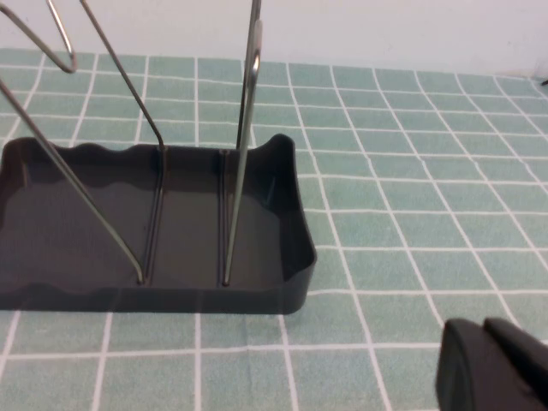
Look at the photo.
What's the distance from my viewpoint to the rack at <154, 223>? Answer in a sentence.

The rack at <154, 223> has a depth from the camera of 360 mm.

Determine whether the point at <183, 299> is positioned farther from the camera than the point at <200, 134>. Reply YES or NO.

NO

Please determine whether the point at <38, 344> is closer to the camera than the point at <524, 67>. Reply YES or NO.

YES

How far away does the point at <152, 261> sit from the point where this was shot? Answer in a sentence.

Along the camera's viewing axis, the point at <152, 261> is 333 mm out.

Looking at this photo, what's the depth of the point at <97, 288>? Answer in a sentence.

The point at <97, 288> appears at a camera distance of 289 mm.

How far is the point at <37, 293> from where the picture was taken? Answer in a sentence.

The z-distance from the camera to the point at <37, 293> is 285 mm.

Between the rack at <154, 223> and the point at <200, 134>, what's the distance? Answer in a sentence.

The distance separating the rack at <154, 223> and the point at <200, 134> is roughly 119 mm.

